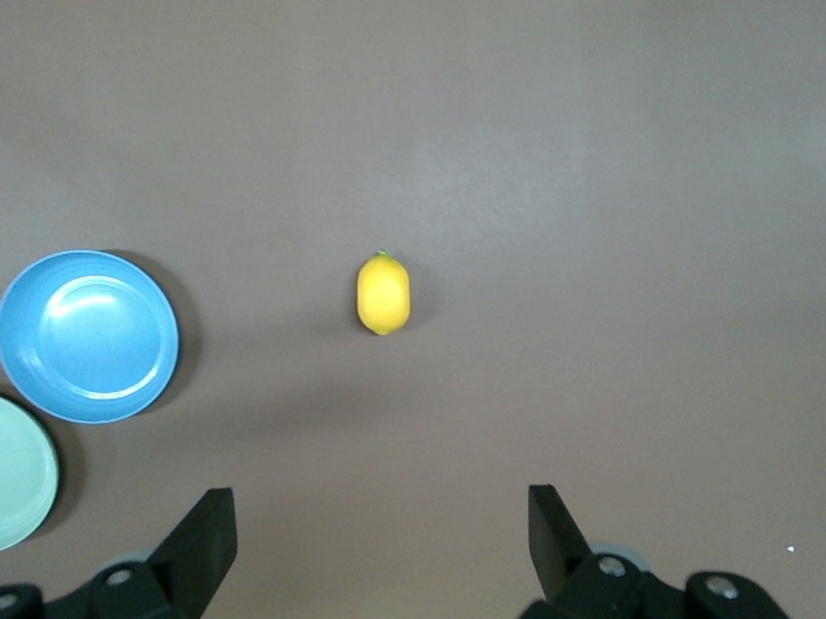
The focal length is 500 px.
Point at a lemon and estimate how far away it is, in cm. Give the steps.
Pixel: (383, 293)
Endpoints: (383, 250), (383, 334)
Apparent size = 334 - 250 = 84 px
Real size ≈ 9.4 cm
Distance from the camera = focal length * real size / apparent size = 500 * 9.4 / 84 = 56.0 cm
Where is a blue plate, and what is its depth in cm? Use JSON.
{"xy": [88, 335], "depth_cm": 57.2}
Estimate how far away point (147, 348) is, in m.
0.58
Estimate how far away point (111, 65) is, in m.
0.55
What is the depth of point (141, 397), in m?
0.57
